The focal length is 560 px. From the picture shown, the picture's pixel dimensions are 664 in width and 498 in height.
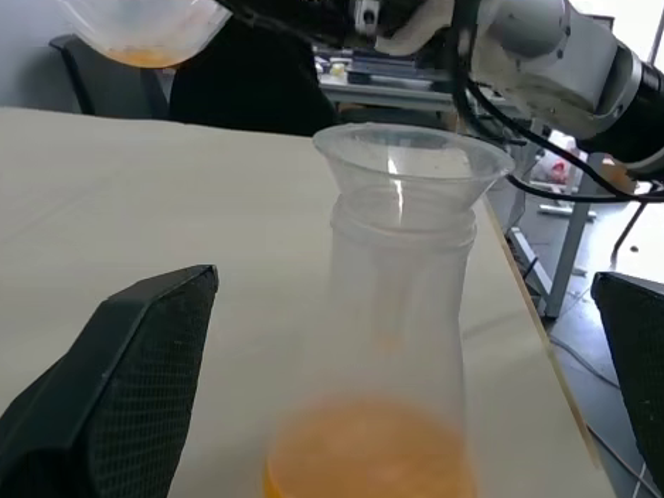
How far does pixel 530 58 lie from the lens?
285 mm

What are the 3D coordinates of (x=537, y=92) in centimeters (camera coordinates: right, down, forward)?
(11.4, -8.7, 30.5)

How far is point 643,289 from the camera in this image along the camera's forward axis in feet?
0.28

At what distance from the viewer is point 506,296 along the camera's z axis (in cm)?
43.7

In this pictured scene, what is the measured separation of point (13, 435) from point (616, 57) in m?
0.34

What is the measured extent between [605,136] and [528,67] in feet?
0.26

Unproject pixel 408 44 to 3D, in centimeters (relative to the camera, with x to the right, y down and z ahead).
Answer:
(3.5, -9.3, 25.3)

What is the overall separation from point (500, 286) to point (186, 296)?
398 mm

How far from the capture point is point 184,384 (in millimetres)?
84

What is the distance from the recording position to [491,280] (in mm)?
458

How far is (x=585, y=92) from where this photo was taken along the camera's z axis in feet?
0.99

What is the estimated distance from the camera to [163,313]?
3.06 inches

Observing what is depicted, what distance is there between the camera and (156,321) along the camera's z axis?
0.07 metres

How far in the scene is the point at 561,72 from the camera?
29.4cm

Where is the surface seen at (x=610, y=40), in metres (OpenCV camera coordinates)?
(0.156, -0.117, 0.302)
